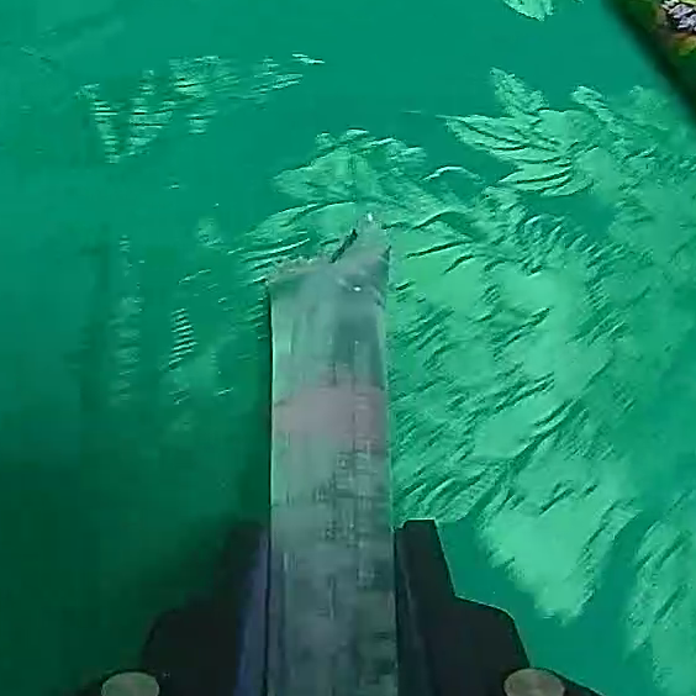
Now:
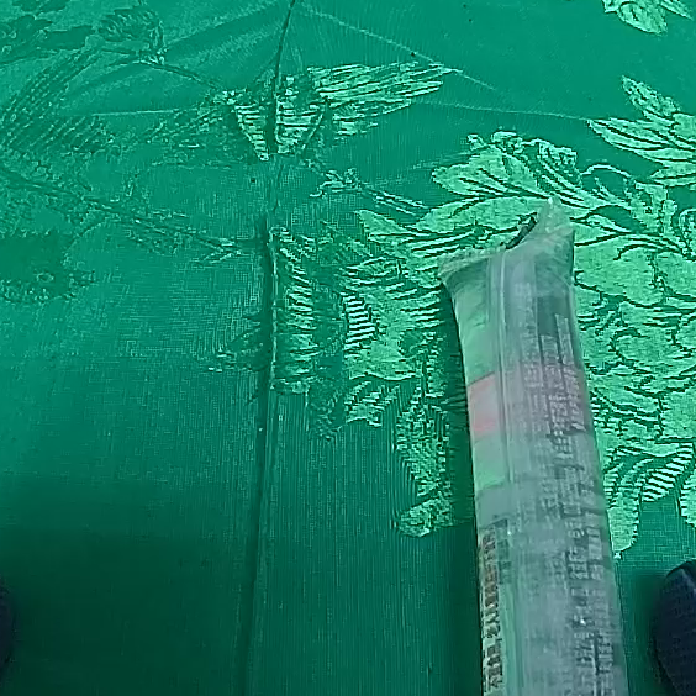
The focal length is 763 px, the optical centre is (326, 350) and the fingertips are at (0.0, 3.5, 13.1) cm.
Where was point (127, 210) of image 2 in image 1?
out of view
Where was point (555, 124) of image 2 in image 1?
[411, 121]
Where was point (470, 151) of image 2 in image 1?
[318, 151]
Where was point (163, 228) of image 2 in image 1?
[10, 235]
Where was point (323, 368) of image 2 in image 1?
[145, 383]
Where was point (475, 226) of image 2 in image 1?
[310, 234]
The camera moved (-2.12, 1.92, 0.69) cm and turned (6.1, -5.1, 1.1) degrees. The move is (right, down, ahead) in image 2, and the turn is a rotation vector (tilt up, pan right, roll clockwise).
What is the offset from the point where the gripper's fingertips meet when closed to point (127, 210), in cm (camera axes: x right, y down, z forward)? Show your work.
In image 1: out of view, so can't triangulate
Depth by eye ~ 16.3 cm
Right of the camera ~ -4.4 cm
Down from the camera ~ -3.1 cm
Offset = (right, down, depth) - fingertips = (-4.4, -3.1, 16.3) - (0.0, 3.5, 13.1) = (-4.4, -6.6, 3.2) cm
Would the fingertips close on that exact spot? no
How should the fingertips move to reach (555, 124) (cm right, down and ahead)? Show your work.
In image 1: (411, 121)
Lens distortion: too large to triangulate
Depth by eye ~ 18.1 cm
Right of the camera ~ 5.8 cm
Down from the camera ~ -5.7 cm
Offset = (right, down, depth) - fingertips = (5.8, -5.7, 18.1) - (0.0, 3.5, 13.1) = (5.8, -9.2, 5.0) cm
Would the fingertips close on that exact spot? no
